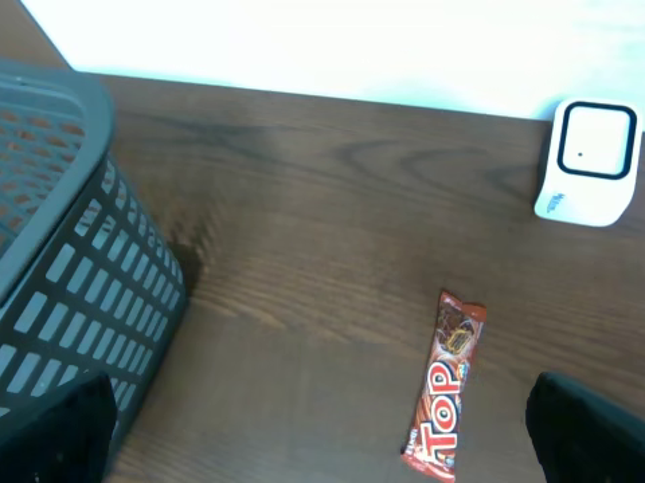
Prompt: Which is closer to the gripper's fingertips, the red-orange candy bar or the dark grid-walled basket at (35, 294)?
Response: The dark grid-walled basket is the nearer one.

